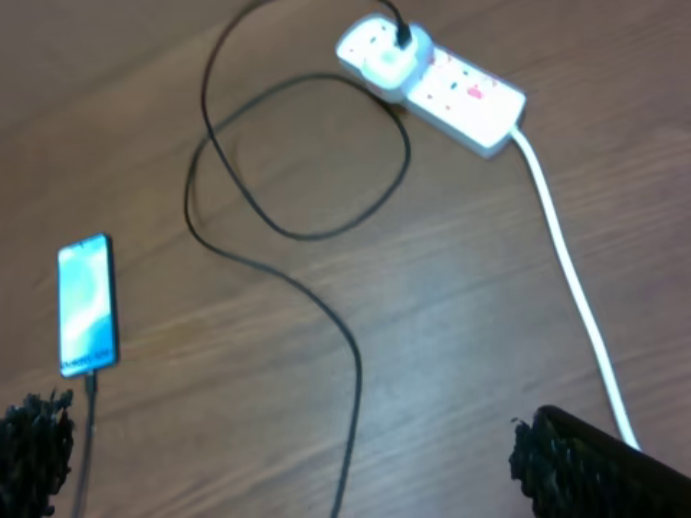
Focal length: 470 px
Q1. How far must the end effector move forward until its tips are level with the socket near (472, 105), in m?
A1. 0.387m

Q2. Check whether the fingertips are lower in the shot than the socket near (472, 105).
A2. yes

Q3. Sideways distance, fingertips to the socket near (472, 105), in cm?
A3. right by 15.6cm

